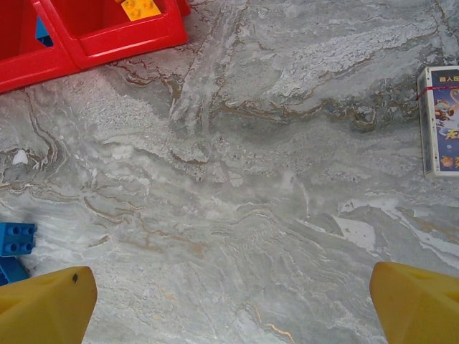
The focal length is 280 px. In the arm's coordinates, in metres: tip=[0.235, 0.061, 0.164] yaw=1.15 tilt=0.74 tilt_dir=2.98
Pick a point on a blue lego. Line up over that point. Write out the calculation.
Blue lego: pixel (16, 236)
Spot straight below the gripper: (274, 260)
Gap right in the image ~ -0.249 m
Gap up in the image ~ 0.025 m
Image right, in the arm's axes = (cos(yaw), sin(yaw)) = (cos(1.15), sin(1.15)) = (0.408, 0.913)
Image up, in the arm's axes = (-sin(yaw), cos(yaw)) = (-0.913, 0.408)
Move = gap right * image right + gap up * image up = -0.249 * (0.408, 0.913) + 0.025 * (-0.913, 0.408) = (-0.124, -0.217) m
Target = tip + move = (0.235, 0.061) + (-0.124, -0.217) = (0.111, -0.156) m
Length of the move = sqrt((-0.124)**2 + (-0.217)**2) = 0.250 m
Lined up before moving (within 0.02 m)? 0.250 >= 0.02, so no
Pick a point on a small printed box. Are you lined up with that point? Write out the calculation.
Small printed box: pixel (439, 82)
Spot straight below the gripper: (274, 260)
Gap right in the image ~ 0.138 m
Gap up in the image ~ 0.133 m
Image right, in the arm's axes = (cos(yaw), sin(yaw)) = (cos(1.15), sin(1.15)) = (0.408, 0.913)
Image up, in the arm's axes = (-sin(yaw), cos(yaw)) = (-0.913, 0.408)
Move = gap right * image right + gap up * image up = 0.138 * (0.408, 0.913) + 0.133 * (-0.913, 0.408) = (-0.065, 0.180) m
Target = tip + move = (0.235, 0.061) + (-0.065, 0.180) = (0.170, 0.241) m
Length of the move = sqrt((-0.065)**2 + 0.180**2) = 0.191 m
Lined up (within 0.02 m)? 0.191 >= 0.02, so no
